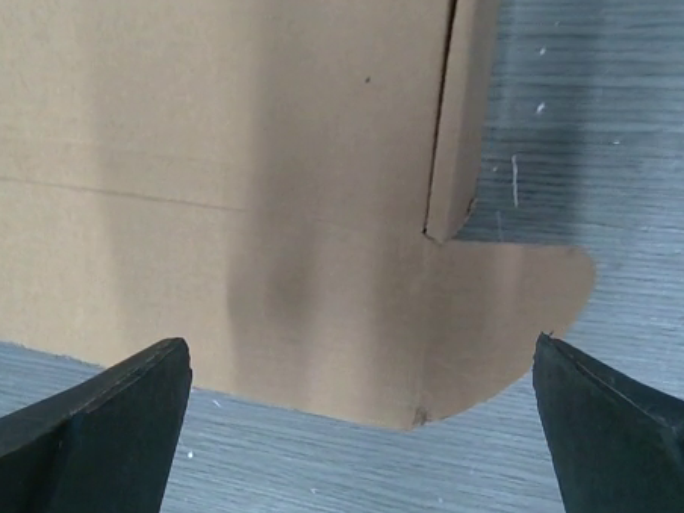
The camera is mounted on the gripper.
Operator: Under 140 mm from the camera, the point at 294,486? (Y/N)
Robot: N
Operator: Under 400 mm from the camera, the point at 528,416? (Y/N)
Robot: Y
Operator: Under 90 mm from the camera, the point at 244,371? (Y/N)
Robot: N
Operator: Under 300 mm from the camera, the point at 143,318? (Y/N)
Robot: Y
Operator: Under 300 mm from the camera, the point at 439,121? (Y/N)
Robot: Y
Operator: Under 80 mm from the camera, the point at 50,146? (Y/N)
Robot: N
